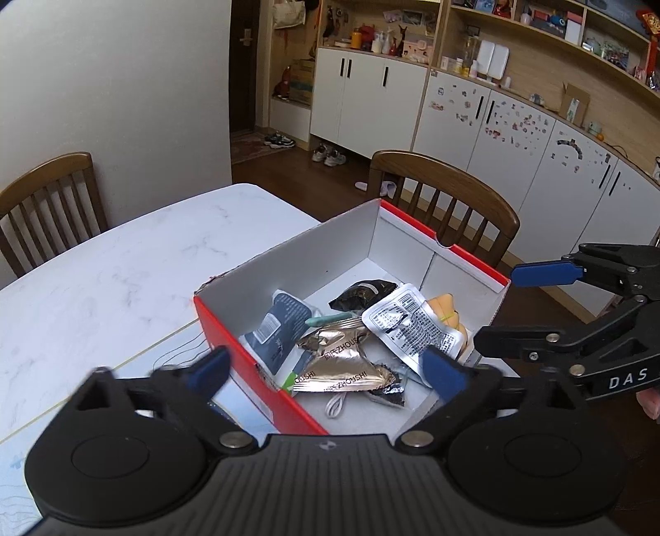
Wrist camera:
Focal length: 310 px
Query: Please report the distance between the lens and the dark blue-and-white pouch near <276, 329>.
Result: around 11.5 inches
Query: Could you estimate how far the white marble-pattern table near <103, 279> is from the camera?
Result: around 15.4 inches
Query: From the camera, how far is pixel <225, 332>?
Result: around 9.3 inches
Query: Has the small black wrapper near <363, 293> got more than 6 inches of space between it and the camera? Answer yes or no.
Result: yes
Query: Is the slim mint-green stick near <330, 318> further back in the scene than the whole red-and-white cardboard box near <416, 248>? Answer yes or no.
Result: no
Query: camera to the white printed sachet near <413, 329> distance pls
Result: around 12.3 inches
